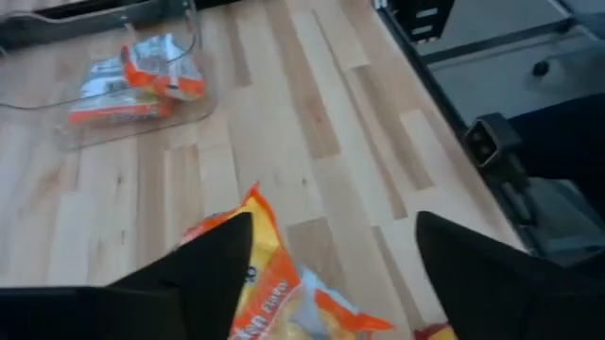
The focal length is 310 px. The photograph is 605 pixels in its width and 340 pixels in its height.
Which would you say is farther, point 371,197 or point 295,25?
point 295,25

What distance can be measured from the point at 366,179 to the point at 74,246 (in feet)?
1.134

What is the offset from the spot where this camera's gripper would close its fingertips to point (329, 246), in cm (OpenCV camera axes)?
(1.6, 6.0, 22.3)

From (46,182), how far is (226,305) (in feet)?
1.439

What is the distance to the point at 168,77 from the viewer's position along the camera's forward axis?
1.250 ft

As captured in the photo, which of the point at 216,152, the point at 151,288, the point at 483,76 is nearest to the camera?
the point at 151,288

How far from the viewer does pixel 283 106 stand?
1.413 feet

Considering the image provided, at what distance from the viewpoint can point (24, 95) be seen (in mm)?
472

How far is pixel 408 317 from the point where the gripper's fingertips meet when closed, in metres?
0.237

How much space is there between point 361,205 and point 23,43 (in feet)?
2.123

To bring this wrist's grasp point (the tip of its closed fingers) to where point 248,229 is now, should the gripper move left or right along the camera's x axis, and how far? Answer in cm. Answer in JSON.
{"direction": "left", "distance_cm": 2.8}

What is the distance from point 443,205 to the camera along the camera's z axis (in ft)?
1.144

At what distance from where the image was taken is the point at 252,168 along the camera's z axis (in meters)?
0.384

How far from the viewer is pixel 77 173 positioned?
1.293ft

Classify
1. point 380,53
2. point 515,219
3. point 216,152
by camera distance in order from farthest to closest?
point 380,53
point 216,152
point 515,219

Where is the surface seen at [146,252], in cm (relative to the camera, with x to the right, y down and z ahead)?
(-17.7, 8.9, 33.9)

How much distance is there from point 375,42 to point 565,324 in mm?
499

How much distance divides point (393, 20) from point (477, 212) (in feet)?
1.148

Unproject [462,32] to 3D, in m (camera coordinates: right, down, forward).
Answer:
(1.067, -0.954, 2.059)

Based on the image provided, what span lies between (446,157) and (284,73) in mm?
259

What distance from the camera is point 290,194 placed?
1.197 ft

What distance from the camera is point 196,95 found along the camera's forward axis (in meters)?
0.402

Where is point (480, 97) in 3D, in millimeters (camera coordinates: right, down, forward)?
(997, -428, 1730)

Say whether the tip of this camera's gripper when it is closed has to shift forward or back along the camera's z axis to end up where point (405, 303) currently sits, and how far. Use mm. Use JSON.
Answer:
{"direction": "forward", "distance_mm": 190}

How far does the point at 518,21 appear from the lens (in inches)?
82.93

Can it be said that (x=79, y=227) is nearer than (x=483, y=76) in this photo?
Yes

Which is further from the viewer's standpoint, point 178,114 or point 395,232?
point 178,114
